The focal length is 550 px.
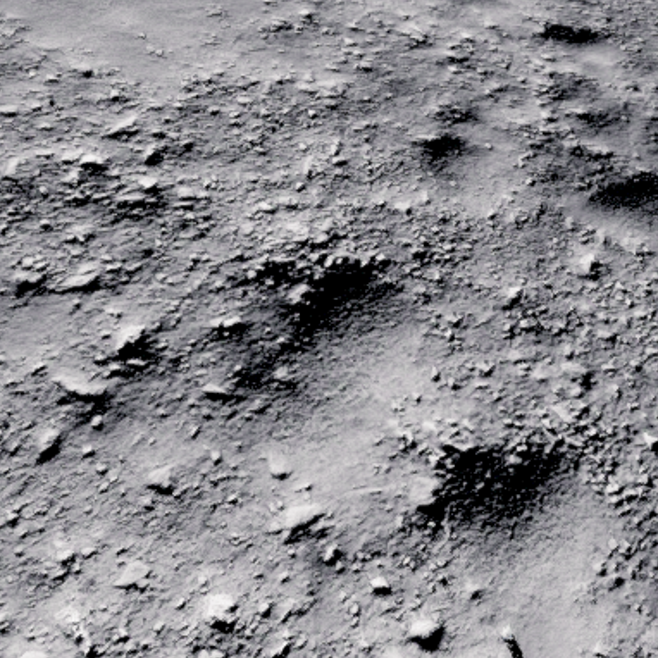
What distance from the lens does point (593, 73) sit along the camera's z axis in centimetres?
415

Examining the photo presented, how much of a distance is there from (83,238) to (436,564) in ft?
6.37

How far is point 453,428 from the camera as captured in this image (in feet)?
7.25

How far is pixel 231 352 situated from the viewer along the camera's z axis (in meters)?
2.24

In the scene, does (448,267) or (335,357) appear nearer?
(335,357)

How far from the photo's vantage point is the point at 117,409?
203cm

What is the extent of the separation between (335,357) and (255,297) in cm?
44

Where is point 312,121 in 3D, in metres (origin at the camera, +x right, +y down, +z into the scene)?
(-0.09, -1.20, 3.17)

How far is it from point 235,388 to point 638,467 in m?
1.70

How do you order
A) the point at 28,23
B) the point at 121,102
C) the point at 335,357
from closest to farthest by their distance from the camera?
the point at 335,357 → the point at 121,102 → the point at 28,23

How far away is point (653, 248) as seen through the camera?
10.1 ft

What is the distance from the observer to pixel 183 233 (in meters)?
2.54

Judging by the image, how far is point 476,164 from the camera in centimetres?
322

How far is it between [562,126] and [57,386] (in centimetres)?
340

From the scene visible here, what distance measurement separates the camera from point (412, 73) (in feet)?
12.0

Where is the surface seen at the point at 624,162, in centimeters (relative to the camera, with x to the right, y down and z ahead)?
(196, -110, 352)

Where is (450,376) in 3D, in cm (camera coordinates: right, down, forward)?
(53, 20, 235)

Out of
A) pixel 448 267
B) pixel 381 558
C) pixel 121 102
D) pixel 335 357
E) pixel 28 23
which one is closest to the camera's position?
pixel 381 558

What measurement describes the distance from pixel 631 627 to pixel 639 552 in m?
0.28

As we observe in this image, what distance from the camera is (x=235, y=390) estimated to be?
2145mm

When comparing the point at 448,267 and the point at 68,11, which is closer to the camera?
the point at 448,267

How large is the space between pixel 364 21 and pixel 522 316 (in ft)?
8.65

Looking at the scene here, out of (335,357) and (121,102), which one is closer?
(335,357)
